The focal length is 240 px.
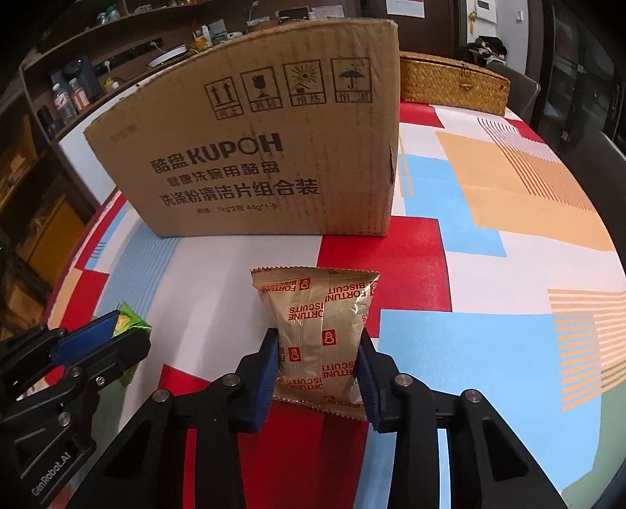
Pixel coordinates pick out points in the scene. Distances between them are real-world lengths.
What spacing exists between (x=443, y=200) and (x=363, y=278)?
151mm

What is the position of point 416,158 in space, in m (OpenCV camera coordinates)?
(0.113, -0.126, 0.237)

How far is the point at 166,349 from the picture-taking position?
155mm

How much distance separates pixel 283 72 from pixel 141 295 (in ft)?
0.719

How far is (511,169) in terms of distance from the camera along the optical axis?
216 mm

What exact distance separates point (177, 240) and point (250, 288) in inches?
4.43

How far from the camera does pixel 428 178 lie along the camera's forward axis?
21.6 cm

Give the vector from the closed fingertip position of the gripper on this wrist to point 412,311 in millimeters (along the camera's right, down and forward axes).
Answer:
(61, -9, 18)

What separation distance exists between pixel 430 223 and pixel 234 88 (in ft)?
0.568

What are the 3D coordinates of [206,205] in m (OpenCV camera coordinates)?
(-0.087, -0.050, 0.171)

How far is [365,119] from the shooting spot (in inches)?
3.91

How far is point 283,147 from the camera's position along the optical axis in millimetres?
121

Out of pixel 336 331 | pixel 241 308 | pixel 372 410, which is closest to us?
pixel 372 410

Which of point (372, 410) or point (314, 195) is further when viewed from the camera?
point (314, 195)

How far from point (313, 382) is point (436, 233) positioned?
0.148 m

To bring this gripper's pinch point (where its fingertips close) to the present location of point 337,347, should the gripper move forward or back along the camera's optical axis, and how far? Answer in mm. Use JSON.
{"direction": "back", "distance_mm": 29}

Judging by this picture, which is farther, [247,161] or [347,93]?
[247,161]

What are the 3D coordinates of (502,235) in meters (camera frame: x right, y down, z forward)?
(0.166, -0.031, 0.167)

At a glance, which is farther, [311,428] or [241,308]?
[241,308]

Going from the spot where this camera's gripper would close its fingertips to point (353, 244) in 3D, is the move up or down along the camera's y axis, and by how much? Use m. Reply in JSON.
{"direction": "up", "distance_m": 0.055}

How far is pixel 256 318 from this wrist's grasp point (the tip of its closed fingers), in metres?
0.053

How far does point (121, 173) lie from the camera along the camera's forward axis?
14.0 cm

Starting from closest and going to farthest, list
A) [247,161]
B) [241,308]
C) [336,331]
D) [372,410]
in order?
1. [372,410]
2. [336,331]
3. [247,161]
4. [241,308]

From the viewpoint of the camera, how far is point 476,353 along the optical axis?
123 mm

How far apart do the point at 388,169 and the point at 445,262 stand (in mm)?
84

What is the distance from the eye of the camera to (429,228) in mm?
181

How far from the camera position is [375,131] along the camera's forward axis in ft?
0.342
